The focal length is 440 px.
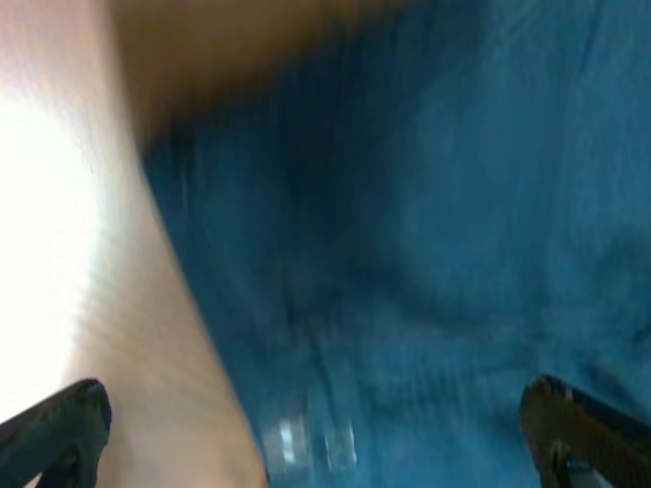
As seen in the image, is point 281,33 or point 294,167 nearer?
point 281,33

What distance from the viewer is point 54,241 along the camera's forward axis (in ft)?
0.58

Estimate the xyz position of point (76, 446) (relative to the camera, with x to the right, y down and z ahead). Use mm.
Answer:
(-47, 38, 82)

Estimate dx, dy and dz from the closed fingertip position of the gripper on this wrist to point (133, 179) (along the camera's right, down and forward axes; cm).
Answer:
(-7.6, -6.0, 8.4)

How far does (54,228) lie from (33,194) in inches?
0.61

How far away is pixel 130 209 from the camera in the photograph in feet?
0.60

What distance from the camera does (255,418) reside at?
0.26 meters

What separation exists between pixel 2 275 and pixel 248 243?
0.10 metres

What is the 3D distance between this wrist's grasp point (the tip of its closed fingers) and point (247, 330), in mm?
141

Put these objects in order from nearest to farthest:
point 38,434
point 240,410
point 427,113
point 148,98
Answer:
point 38,434 < point 148,98 < point 427,113 < point 240,410

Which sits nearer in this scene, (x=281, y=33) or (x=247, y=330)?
(x=281, y=33)

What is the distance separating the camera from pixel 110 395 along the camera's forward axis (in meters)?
0.21

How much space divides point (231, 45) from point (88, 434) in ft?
0.48

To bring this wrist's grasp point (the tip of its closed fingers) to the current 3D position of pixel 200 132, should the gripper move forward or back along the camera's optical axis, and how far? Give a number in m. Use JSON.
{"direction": "forward", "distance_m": 0.087}

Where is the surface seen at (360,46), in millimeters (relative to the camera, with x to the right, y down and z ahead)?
(15, -87, 193)

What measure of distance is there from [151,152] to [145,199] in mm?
20

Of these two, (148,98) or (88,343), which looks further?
(88,343)

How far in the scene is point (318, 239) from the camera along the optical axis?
0.738 feet

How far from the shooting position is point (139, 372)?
215 mm

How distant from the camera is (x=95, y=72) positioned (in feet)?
0.52

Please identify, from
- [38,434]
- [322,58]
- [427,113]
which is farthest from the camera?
[427,113]

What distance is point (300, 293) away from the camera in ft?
0.77

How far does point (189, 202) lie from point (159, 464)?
15.3 centimetres

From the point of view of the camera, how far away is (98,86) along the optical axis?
0.530ft

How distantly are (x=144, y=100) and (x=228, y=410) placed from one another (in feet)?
0.55

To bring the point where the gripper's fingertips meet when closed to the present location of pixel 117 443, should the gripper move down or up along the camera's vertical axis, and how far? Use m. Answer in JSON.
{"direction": "down", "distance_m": 0.071}

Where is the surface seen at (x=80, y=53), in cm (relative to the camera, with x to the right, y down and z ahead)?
(-8.8, -6.9, 15.6)
